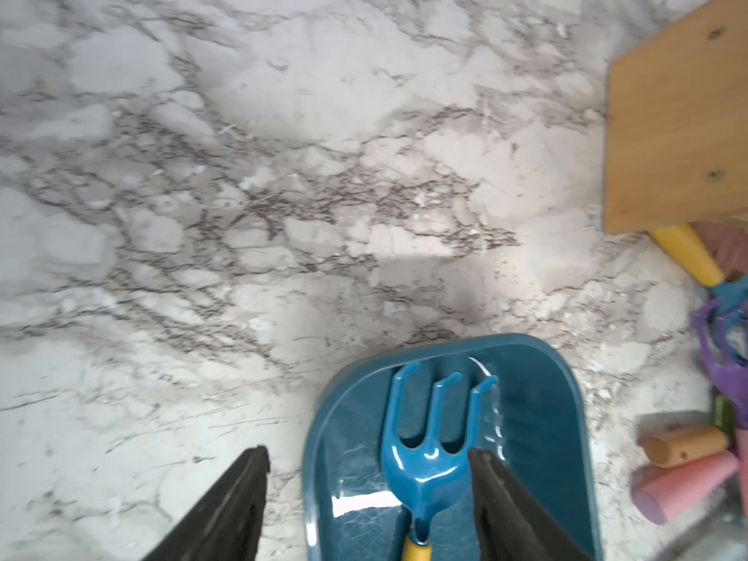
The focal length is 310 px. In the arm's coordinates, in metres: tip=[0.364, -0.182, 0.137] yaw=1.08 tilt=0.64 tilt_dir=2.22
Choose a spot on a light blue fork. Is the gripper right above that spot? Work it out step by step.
Light blue fork: pixel (425, 474)
Where the gripper would land: (313, 386)
Gap right in the picture ≈ 0.075 m
Gap up in the picture ≈ -0.058 m
Picture right, in the arm's axes = (cos(yaw), sin(yaw)) = (cos(1.08), sin(1.08)) = (0.471, 0.882)
Picture up, in the arm's axes = (-sin(yaw), cos(yaw)) = (-0.882, 0.471)
Move = gap right * picture right + gap up * picture up = 0.075 * (0.471, 0.882) + (-0.058) * (-0.882, 0.471) = (0.086, 0.039) m
New position = tip + move = (0.364, -0.182) + (0.086, 0.039) = (0.450, -0.143) m
Length of the move = sqrt(0.086^2 + 0.039^2) = 0.094 m
Lined up (within 0.02 m)? 0.094 >= 0.02, so no
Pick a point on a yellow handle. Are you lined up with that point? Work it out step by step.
Yellow handle: pixel (677, 238)
Where the gripper would land: (313, 386)
Gap right in the picture ≈ 0.304 m
Gap up in the picture ≈ 0.104 m
Picture right, in the arm's axes = (cos(yaw), sin(yaw)) = (cos(1.08), sin(1.08)) = (0.471, 0.882)
Picture up, in the arm's axes = (-sin(yaw), cos(yaw)) = (-0.882, 0.471)
Move = gap right * picture right + gap up * picture up = 0.304 * (0.471, 0.882) + 0.104 * (-0.882, 0.471) = (0.051, 0.317) m
New position = tip + move = (0.364, -0.182) + (0.051, 0.317) = (0.415, 0.135) m
Length of the move = sqrt(0.051^2 + 0.317^2) = 0.321 m
Lined up (within 0.02 m)? 0.321 >= 0.02, so no
